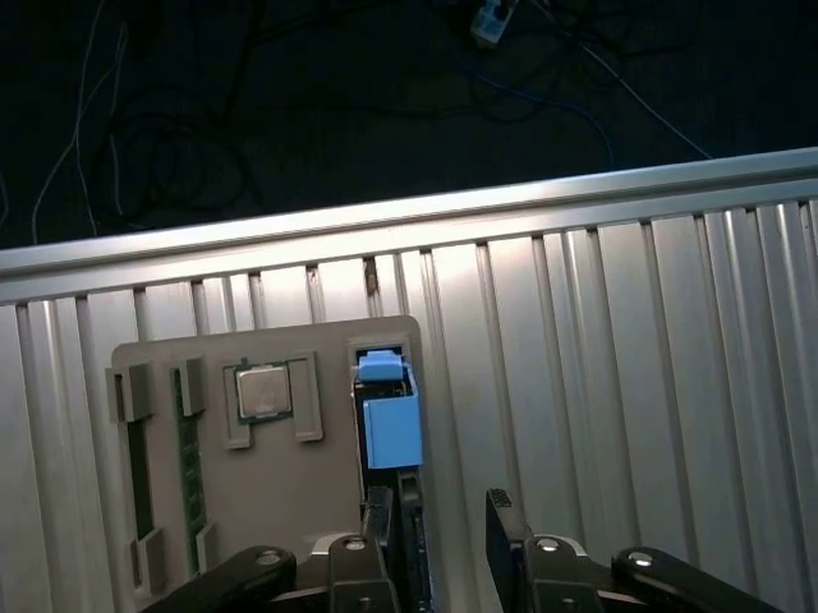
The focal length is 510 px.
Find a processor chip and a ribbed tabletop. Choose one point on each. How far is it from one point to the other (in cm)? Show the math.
Processor chip: pixel (265, 391), depth ≈ 33.1 cm
Ribbed tabletop: pixel (612, 383), depth ≈ 35.8 cm
Offset across the image ≈ 23.9 cm
Depth offset = 35.8 - 33.1 = 2.7 cm
Straight-line distance = √(offset across the image² + depth offset²) = √(23.9² + 2.7²) = 24.1 cm
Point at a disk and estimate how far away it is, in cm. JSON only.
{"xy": [390, 427], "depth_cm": 19.1}
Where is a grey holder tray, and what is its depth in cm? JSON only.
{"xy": [289, 511], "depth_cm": 33.8}
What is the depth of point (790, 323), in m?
0.364
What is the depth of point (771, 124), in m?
1.229
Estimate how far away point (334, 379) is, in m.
0.340
